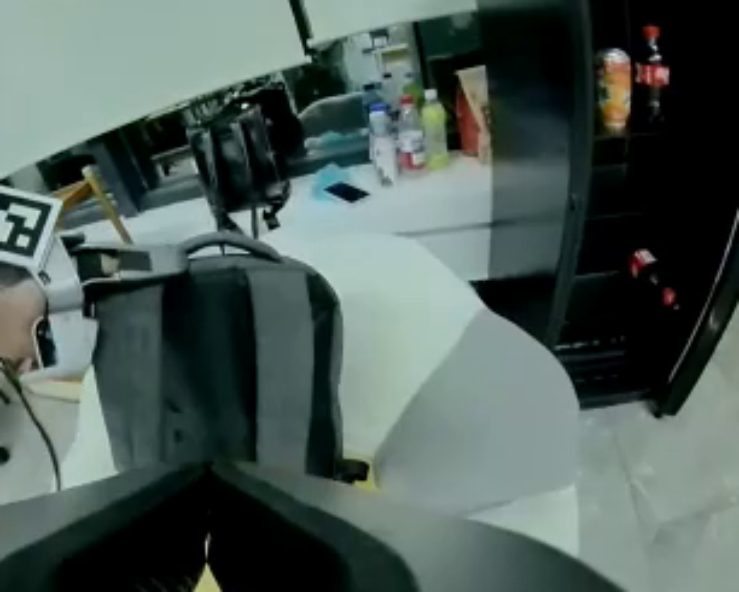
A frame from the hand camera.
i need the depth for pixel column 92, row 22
Approximately 699 millimeters.
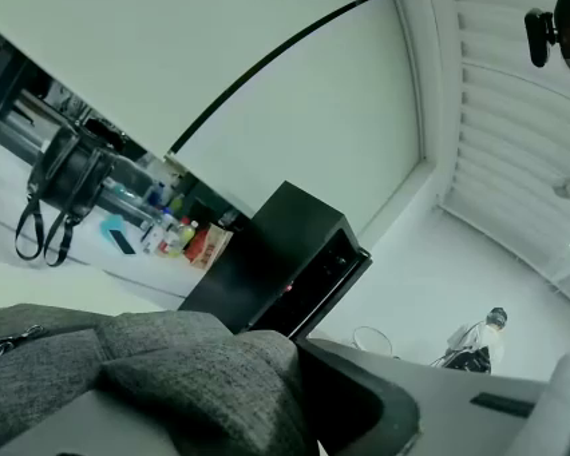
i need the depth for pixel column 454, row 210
Approximately 2377 millimeters.
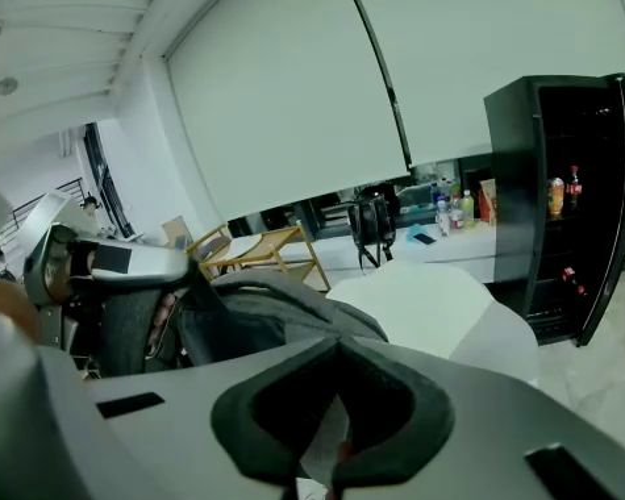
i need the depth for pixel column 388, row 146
Approximately 942 millimeters.
